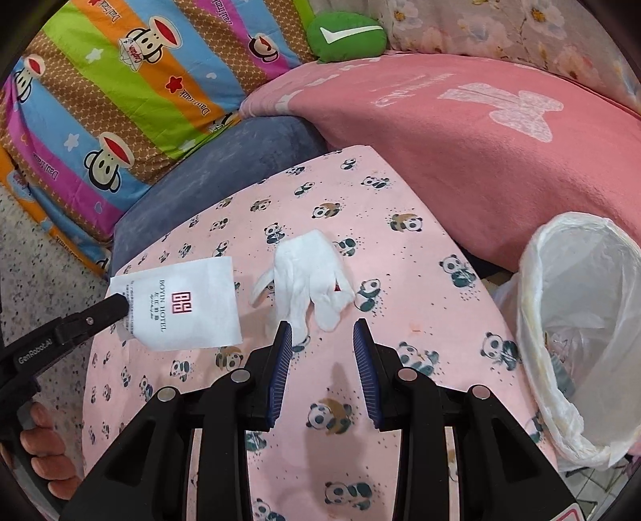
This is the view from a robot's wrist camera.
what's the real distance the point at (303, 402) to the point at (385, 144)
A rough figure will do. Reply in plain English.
Straight-line distance, the point at (303, 402) to the point at (385, 144): 17 inches.
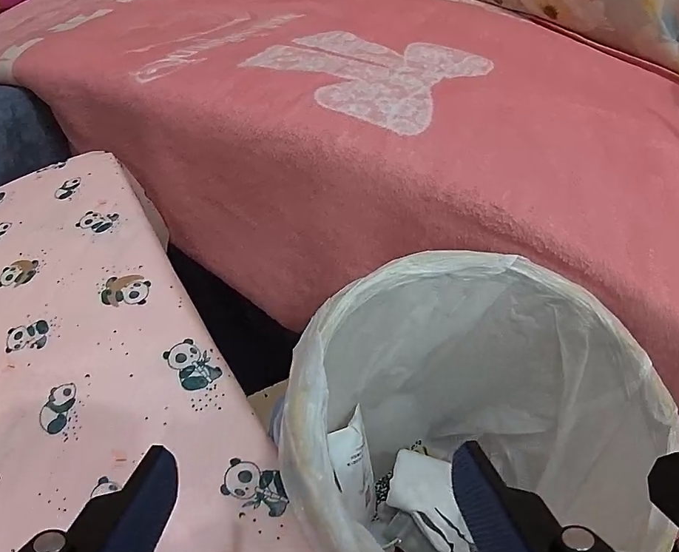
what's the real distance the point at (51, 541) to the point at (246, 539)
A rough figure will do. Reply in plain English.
Straight-line distance, the point at (51, 541) to the point at (246, 539): 5 inches.
